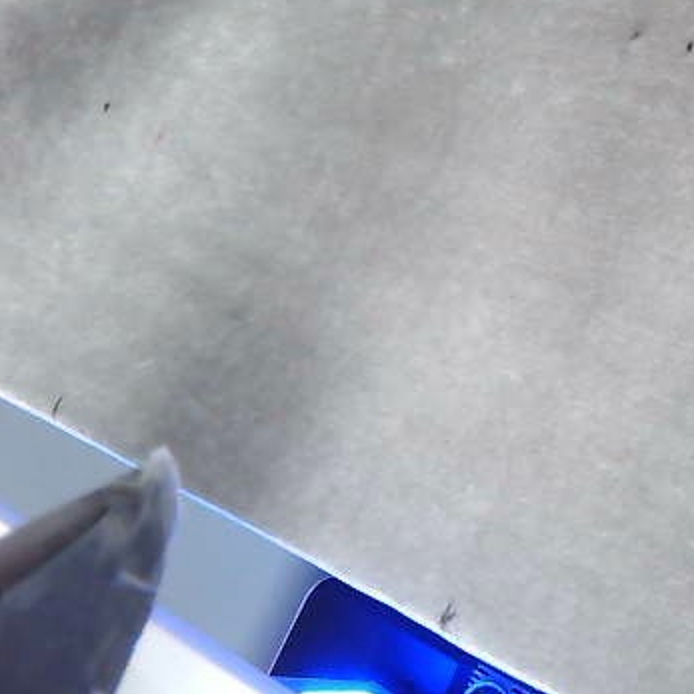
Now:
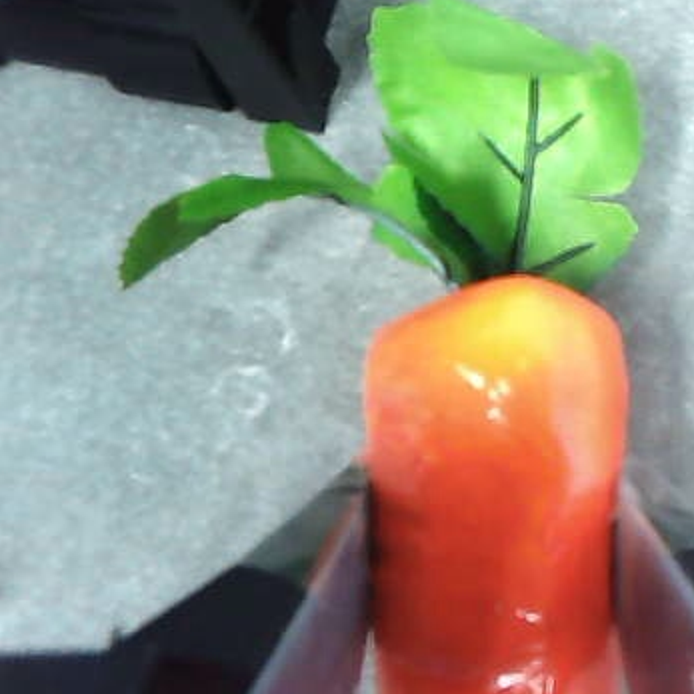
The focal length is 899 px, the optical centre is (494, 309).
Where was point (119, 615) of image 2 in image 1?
[691, 38]
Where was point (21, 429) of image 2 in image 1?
out of view
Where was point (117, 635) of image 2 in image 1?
[690, 44]
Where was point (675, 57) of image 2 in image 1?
out of view
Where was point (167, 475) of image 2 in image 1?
out of view
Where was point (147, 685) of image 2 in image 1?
on the gripper
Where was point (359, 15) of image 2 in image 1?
out of view
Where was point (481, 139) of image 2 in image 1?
out of view
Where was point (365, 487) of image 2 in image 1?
on the gripper
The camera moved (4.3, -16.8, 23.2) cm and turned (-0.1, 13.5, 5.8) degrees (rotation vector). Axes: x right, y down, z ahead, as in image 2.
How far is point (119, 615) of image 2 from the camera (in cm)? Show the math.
Same point in image 1: (691, 38)
Lens distortion: small
Corrected for the turn = (691, 38) rotated by (0.1, -13.5, -5.8) degrees = (449, 34)
Shift in y = 34 - 615 = -581 px
Pixels from centre = 34 - 309 = -275 px
Depth = (focal length × move down - pixels from centre × move ahead) / shift = (899 × (-16.8) - (-275) × 23.2) / (-581) = (-15103.2 - (-6380)) / (-581) = -8723.2 / (-581) = 15.0 cm
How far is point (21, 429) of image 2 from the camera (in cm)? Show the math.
Same point in image 1: out of view, so can't triangulate
Estimated depth ≈ 16.2 cm
